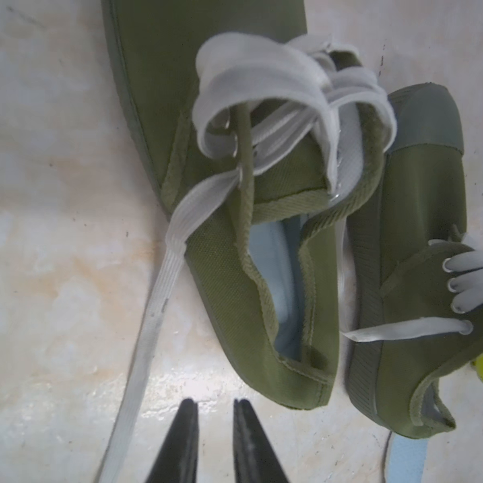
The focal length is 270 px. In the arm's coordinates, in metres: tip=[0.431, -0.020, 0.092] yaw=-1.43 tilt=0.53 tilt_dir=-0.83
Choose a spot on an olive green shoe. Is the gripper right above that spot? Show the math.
Olive green shoe: at (433, 290)
Where the gripper would land: (150, 320)
Gap right in the image ~ 0.165 m
Gap up in the image ~ 0.013 m
Image right, in the arm's axes = (cos(yaw), sin(yaw)) = (cos(-1.43), sin(-1.43)) = (0.140, -0.990)
Image up, in the arm's axes = (-sin(yaw), cos(yaw)) = (0.990, 0.140)
Move = gap right * image right + gap up * image up = 0.165 * (0.140, -0.990) + 0.013 * (0.990, 0.140) = (0.036, -0.162) m
Target = tip + move = (0.431, -0.020) + (0.036, -0.162) = (0.467, -0.182) m
Length of the move = sqrt(0.036**2 + (-0.162)**2) = 0.166 m
Lined up (within 0.02 m)? 0.166 >= 0.02, so no
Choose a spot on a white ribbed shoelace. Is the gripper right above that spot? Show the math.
White ribbed shoelace: at (318, 86)
Where the gripper would land: (150, 320)
Gap right in the image ~ 0.036 m
Gap up in the image ~ 0.100 m
Image right, in the arm's axes = (cos(yaw), sin(yaw)) = (cos(-1.43), sin(-1.43)) = (0.140, -0.990)
Image up, in the arm's axes = (-sin(yaw), cos(yaw)) = (0.990, 0.140)
Move = gap right * image right + gap up * image up = 0.036 * (0.140, -0.990) + 0.100 * (0.990, 0.140) = (0.104, -0.022) m
Target = tip + move = (0.431, -0.020) + (0.104, -0.022) = (0.535, -0.042) m
Length of the move = sqrt(0.104**2 + (-0.022)**2) = 0.106 m
Lined up (within 0.02 m)? 0.106 >= 0.02, so no
